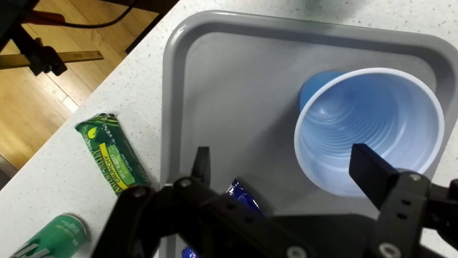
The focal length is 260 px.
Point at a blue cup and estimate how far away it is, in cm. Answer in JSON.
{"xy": [332, 107], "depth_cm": 28.6}
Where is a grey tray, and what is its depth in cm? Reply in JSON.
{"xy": [232, 90], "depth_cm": 29.5}
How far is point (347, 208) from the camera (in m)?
0.324
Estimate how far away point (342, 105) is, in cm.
28.2
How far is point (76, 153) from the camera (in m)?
0.351
